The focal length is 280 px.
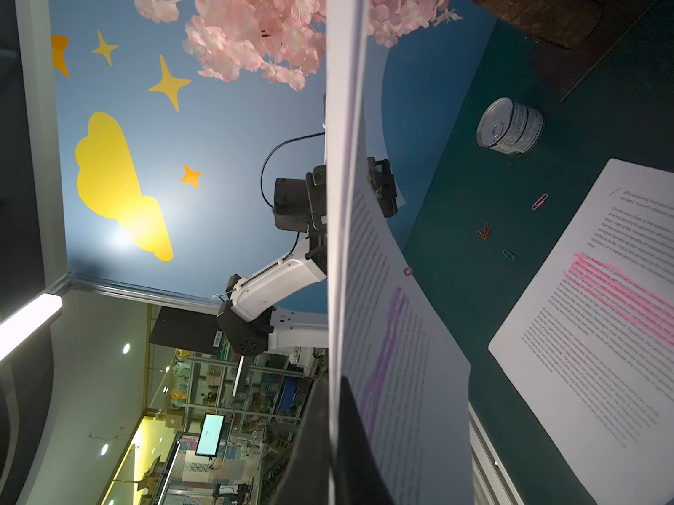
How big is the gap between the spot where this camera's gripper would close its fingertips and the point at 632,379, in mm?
373

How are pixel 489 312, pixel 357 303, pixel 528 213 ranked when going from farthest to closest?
pixel 489 312 > pixel 528 213 > pixel 357 303

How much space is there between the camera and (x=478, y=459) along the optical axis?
46.8 centimetres

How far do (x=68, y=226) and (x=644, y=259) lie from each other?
1173 millimetres

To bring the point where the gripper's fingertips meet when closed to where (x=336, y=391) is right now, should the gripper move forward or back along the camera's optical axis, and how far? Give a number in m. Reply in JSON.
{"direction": "back", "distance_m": 0.018}

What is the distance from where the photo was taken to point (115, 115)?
25.97 inches

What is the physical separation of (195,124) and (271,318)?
498mm

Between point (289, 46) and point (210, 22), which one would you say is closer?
point (210, 22)

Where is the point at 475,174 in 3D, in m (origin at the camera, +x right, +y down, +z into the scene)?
(0.291, -0.157, 0.605)

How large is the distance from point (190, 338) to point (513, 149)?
1.09 m

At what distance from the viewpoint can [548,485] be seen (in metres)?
0.36

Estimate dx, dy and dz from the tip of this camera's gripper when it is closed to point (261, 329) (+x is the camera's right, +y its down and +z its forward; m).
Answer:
(-0.144, 0.091, 0.454)

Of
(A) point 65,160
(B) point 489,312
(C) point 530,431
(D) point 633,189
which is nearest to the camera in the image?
(D) point 633,189

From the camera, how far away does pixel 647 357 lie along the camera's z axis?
29.8 centimetres

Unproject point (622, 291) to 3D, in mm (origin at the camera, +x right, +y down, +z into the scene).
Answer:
(311, 39, 326)

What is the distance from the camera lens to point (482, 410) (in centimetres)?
47.6

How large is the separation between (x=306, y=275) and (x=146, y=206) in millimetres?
582

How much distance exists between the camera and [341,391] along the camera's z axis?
8.2 cm

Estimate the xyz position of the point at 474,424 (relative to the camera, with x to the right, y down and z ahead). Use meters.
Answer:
(0.223, 0.259, 0.487)

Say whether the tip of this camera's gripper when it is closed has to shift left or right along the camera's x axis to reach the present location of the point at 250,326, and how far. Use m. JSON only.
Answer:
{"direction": "left", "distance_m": 0.162}

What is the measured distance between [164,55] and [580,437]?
954mm

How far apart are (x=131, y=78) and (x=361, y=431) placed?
85.6cm

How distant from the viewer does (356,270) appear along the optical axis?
0.10 m

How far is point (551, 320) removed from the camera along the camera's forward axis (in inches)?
15.49

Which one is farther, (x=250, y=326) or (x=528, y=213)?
(x=250, y=326)

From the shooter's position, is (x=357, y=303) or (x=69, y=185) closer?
(x=357, y=303)

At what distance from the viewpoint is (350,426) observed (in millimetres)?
75
